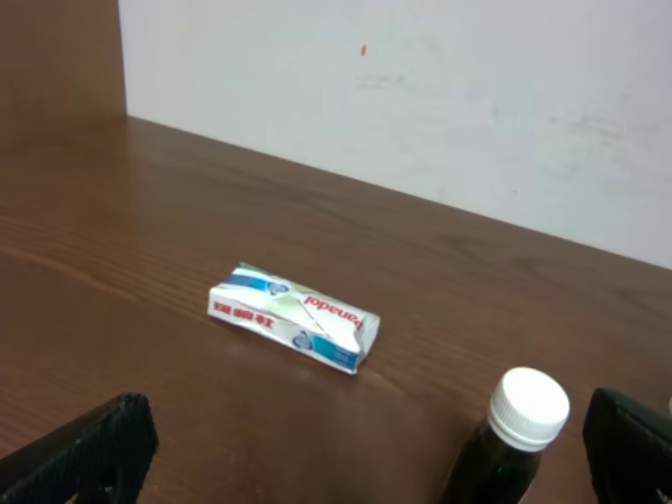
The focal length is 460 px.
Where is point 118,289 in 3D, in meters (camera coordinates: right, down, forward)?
(-0.174, 0.030, 0.373)

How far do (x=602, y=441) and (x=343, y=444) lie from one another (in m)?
0.226

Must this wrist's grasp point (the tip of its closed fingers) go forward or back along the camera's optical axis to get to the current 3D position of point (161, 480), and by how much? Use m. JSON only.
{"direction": "forward", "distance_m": 0.152}

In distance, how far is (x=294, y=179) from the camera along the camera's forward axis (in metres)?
0.605

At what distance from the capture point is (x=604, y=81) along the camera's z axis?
0.477m

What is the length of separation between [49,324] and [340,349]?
0.208 metres

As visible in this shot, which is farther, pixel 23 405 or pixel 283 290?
pixel 283 290

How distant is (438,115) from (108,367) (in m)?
0.442

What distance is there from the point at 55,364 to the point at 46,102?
41.9 cm

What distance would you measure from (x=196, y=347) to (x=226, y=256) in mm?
119

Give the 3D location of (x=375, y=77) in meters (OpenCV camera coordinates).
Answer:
(0.049, -0.214, 0.555)

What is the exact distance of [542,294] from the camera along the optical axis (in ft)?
1.499

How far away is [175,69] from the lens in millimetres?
638

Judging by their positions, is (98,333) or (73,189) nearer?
(98,333)

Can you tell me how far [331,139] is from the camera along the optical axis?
0.611 m

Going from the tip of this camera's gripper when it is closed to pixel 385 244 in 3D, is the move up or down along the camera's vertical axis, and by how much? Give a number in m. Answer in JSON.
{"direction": "up", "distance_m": 0.042}

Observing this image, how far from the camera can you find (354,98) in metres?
0.576

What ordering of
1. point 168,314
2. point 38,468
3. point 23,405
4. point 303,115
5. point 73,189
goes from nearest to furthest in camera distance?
point 38,468, point 23,405, point 168,314, point 73,189, point 303,115

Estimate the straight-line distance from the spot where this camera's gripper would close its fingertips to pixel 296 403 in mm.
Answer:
220

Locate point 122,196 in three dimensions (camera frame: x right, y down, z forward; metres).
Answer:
(-0.230, -0.060, 0.502)

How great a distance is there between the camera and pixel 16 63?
531 millimetres

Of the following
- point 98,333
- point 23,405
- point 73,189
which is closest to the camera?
point 23,405

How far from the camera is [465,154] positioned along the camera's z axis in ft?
1.846

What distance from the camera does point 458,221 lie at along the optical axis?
57.0 centimetres

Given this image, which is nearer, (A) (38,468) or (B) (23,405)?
(A) (38,468)

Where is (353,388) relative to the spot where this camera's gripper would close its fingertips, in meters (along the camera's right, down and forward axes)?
(0.009, 0.062, 0.224)

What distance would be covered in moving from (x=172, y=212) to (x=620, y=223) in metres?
0.524
